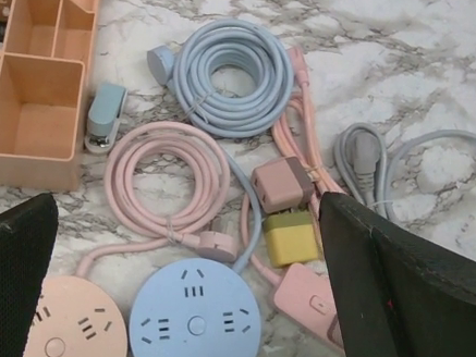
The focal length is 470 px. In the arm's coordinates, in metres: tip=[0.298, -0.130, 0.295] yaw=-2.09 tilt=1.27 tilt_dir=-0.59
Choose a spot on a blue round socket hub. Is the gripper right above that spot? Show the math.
Blue round socket hub: pixel (195, 317)
Going straight down, the gripper lands at: (131, 285)
Offset right in the picture ≈ 0.051 m
Offset up in the picture ≈ -0.026 m
Picture right, in the arm's axes = (cos(yaw), sin(yaw)) = (cos(-2.09), sin(-2.09)) = (-0.496, -0.868)
Picture up, in the arm's axes = (-sin(yaw), cos(yaw)) = (0.868, -0.496)
Move = offset right × picture right + offset up × picture up = 0.051 × (-0.496, -0.868) + (-0.026) × (0.868, -0.496) = (-0.048, -0.031) m
New position = tip + move = (0.298, -0.130) + (-0.048, -0.031) = (0.250, -0.161) m
Distance to move = √((-0.048)² + (-0.031)²) = 0.057 m
Lined up (within 0.02 m)? 0.057 ≥ 0.02, so no
